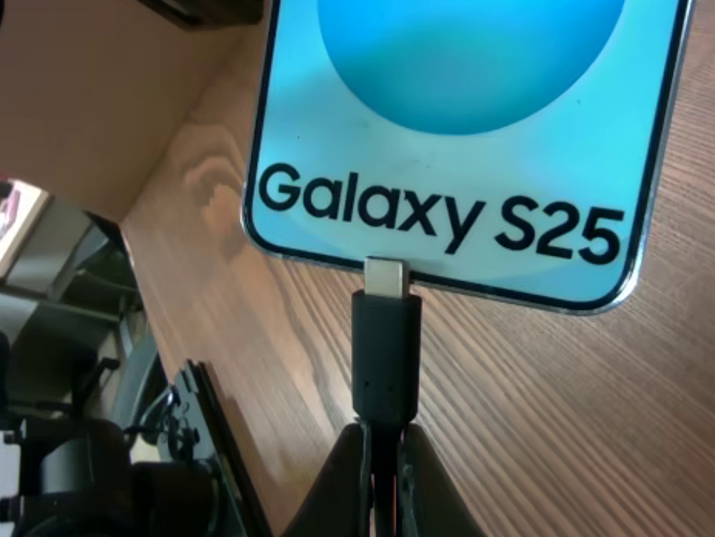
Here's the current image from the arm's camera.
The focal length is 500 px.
### From the camera, how far is pixel (675, 141)? Measure in metres.
0.270 m

### Depth to pixel (495, 215), please. Measure in metres.
0.082 m

### Is the distance from the camera to pixel (74, 392) greater than the distance to pixel (353, 178)?
yes

### what is distance of pixel (393, 486) to the camera
Measure in metres.
0.091 m

